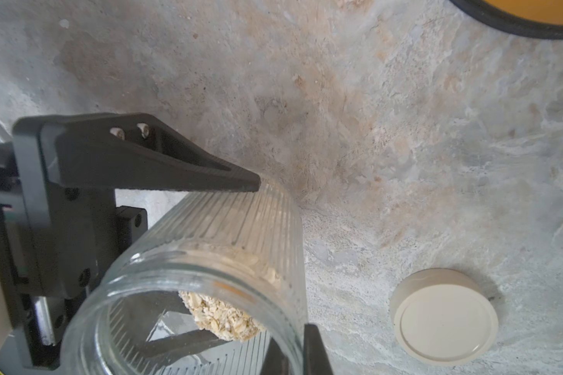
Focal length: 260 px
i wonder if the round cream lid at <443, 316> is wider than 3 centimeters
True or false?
True.
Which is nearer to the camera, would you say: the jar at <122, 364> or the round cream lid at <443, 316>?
The jar.
